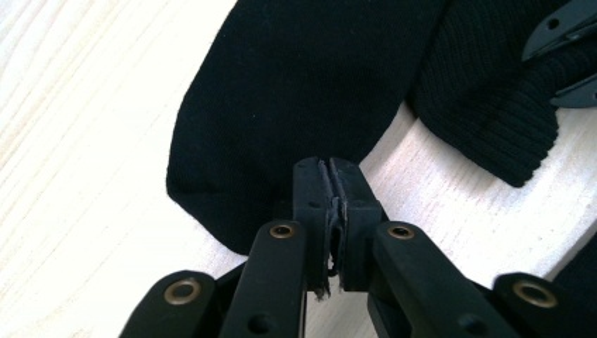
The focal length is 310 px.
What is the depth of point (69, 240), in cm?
12.7
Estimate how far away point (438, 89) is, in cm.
10.0
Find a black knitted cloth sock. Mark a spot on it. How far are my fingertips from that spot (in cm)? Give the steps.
Where the fingertips would meet: at (324, 189), depth ≈ 11.4 cm
Black knitted cloth sock: at (479, 95), depth ≈ 9.5 cm
Forward = object depth - fingertip depth = 9.5 - 11.4 = -1.9 cm
Right of the fingertips ≈ 4.7 cm
Down from the fingertips ≈ -3.1 cm
Total distance = √(forward² + right² + down²) = √((-1.9)² + 4.7² + (-3.1)²) = 5.9 cm
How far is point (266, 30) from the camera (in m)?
0.12
